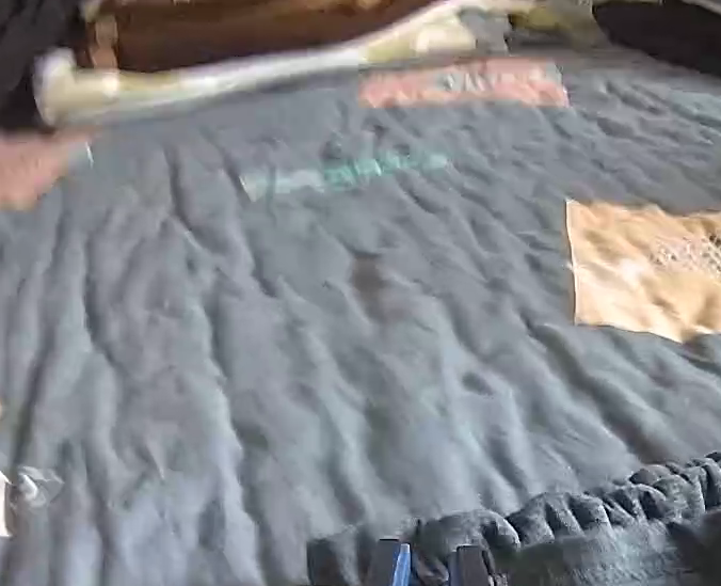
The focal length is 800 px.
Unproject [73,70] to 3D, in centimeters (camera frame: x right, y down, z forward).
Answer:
(-33.5, -26.1, 86.4)

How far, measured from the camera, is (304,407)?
37.3 cm

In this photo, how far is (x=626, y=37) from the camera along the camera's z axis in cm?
108.8

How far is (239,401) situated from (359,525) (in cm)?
10.6

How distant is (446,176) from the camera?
0.636 metres

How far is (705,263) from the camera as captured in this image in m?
0.479

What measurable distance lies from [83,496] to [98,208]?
1.184ft

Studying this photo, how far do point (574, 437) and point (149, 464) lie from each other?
18.8cm

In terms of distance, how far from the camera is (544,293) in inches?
17.96

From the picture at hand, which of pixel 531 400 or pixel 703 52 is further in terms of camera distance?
pixel 703 52

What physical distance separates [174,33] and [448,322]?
615mm

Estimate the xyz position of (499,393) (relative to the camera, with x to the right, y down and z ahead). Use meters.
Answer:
(0.065, 0.047, 0.371)

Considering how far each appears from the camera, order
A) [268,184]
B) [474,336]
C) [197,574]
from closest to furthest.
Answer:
[197,574] < [474,336] < [268,184]

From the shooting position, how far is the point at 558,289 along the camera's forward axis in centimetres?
45.8

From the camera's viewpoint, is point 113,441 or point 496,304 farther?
point 496,304

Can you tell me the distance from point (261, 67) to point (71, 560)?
0.725 m

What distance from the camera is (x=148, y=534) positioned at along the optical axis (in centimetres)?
30.1

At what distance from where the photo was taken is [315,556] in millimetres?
283

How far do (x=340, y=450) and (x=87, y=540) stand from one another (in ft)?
0.378

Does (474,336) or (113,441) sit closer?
(113,441)

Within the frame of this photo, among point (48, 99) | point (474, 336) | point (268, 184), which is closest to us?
point (474, 336)

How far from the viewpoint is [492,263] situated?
1.626 ft

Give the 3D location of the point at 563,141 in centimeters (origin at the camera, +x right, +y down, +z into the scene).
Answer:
(18.3, -14.1, 70.7)
